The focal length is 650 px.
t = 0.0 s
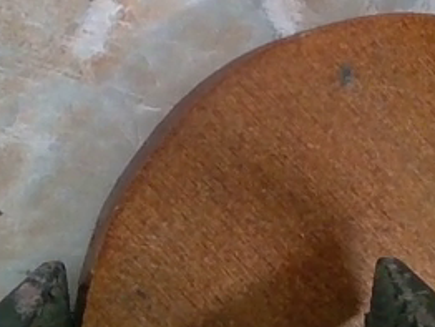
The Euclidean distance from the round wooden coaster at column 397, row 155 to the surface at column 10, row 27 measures 63 mm.
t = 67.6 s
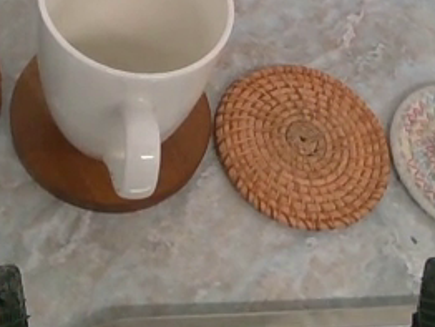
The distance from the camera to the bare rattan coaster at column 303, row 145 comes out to 381 mm.
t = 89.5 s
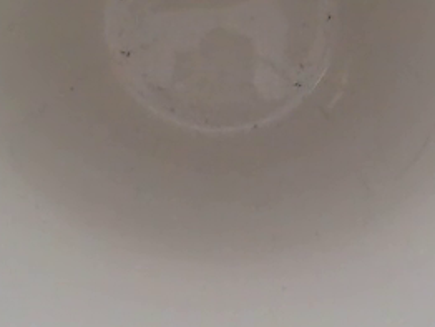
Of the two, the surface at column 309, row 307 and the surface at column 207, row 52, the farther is the surface at column 207, row 52.
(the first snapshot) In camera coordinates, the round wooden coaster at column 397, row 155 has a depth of 104 mm.
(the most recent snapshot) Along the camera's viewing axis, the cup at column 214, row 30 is 142 mm out.
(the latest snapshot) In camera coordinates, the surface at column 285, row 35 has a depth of 141 mm.
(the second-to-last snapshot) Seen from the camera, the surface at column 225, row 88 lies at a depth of 392 mm.
